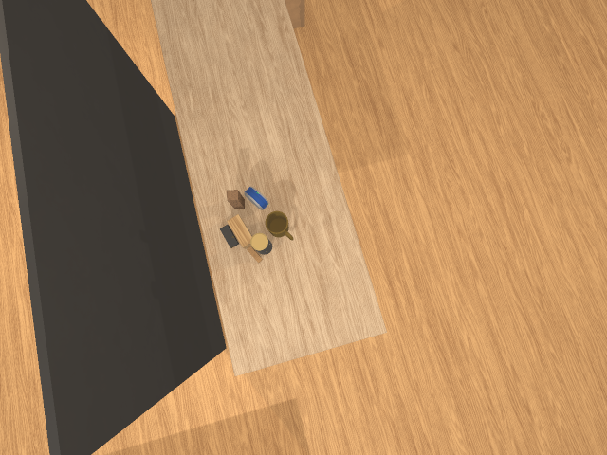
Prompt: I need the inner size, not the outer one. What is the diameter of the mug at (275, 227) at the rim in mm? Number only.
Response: 65

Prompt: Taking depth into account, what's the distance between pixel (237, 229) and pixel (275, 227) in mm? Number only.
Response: 129

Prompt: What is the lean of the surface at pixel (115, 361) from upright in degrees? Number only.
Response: 0

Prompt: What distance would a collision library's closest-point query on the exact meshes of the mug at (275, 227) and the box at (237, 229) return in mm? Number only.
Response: 54

